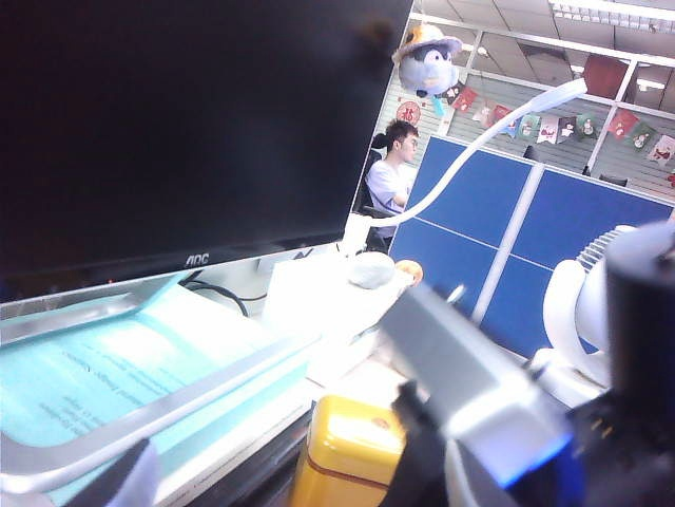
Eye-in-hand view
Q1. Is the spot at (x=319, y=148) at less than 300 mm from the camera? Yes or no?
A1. No.

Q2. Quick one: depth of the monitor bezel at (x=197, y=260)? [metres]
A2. 0.347 m.

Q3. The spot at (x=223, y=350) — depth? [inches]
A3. 16.1 in.

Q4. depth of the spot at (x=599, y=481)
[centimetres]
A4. 17.6 cm.

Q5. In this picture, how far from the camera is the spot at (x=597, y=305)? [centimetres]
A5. 68.4 cm.

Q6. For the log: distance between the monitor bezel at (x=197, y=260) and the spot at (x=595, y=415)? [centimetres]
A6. 26.5 cm.

